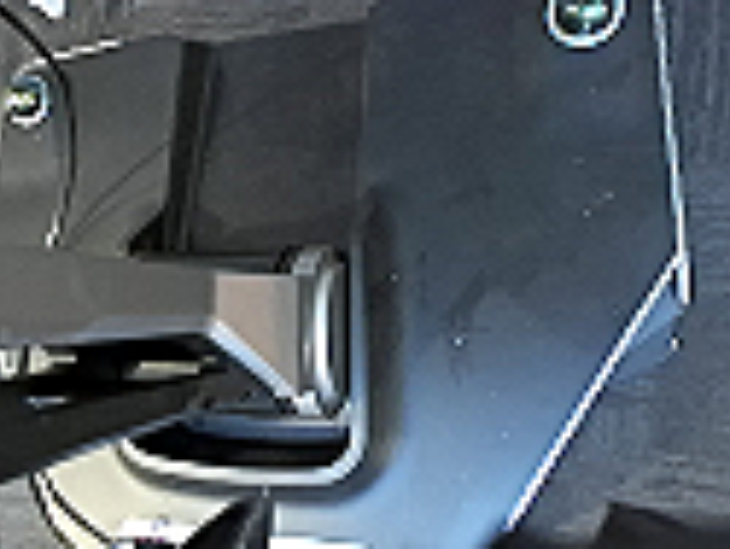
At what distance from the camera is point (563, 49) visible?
1.338 feet

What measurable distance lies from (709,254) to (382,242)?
44.9cm

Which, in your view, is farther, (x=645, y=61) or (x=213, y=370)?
(x=645, y=61)

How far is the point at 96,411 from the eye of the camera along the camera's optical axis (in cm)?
18.9

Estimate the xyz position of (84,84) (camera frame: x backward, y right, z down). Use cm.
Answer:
(-52.5, -29.4, -19.9)

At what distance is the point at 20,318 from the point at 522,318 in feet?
1.043

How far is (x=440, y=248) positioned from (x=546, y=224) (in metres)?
0.080

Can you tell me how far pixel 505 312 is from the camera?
382 millimetres

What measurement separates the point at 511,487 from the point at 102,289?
0.303 m

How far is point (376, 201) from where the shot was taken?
42.3 cm

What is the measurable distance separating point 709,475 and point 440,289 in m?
0.465

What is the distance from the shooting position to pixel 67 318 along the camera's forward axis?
0.167 meters

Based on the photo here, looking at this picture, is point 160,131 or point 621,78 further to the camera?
point 160,131

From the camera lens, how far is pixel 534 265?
0.384 metres

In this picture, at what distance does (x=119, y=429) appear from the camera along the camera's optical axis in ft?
0.651

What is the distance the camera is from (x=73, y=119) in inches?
20.46

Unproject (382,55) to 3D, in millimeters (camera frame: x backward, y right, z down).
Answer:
(-446, 15, -191)

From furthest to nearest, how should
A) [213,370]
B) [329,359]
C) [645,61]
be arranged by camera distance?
1. [645,61]
2. [329,359]
3. [213,370]

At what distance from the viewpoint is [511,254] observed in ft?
1.277

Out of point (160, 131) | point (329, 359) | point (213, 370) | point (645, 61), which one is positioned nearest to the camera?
point (213, 370)

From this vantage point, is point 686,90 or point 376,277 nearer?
point 376,277

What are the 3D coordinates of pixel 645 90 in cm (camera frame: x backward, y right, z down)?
(-38.8, 20.9, -13.8)

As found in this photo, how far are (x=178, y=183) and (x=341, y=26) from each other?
0.229 meters
